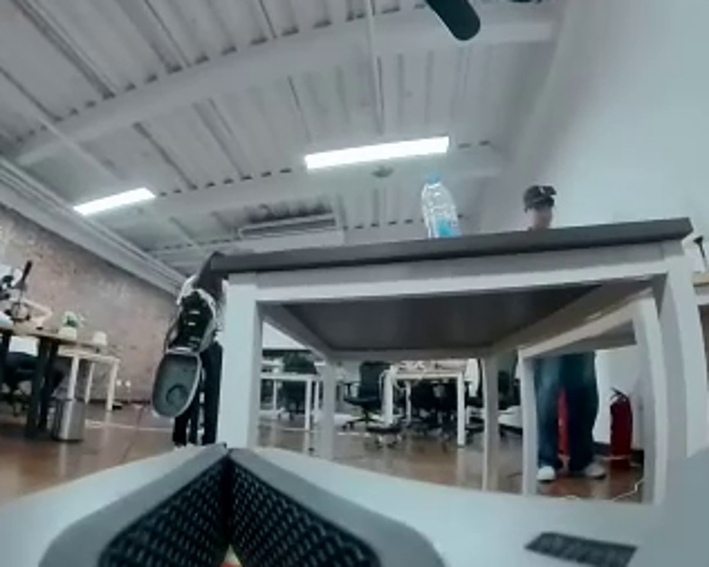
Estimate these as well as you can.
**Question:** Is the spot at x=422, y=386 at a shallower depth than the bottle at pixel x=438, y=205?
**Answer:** no

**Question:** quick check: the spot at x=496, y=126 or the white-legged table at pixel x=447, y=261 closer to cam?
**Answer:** Closer: the white-legged table at pixel x=447, y=261

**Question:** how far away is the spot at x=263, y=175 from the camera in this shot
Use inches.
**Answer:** Estimated at 150.4 inches.

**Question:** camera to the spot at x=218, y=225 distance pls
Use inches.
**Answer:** 181.1 inches or so.

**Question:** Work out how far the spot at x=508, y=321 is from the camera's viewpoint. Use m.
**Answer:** The spot at x=508, y=321 sits about 0.991 metres away.

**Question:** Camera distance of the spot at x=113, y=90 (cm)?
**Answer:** Close to 217.2 centimetres.

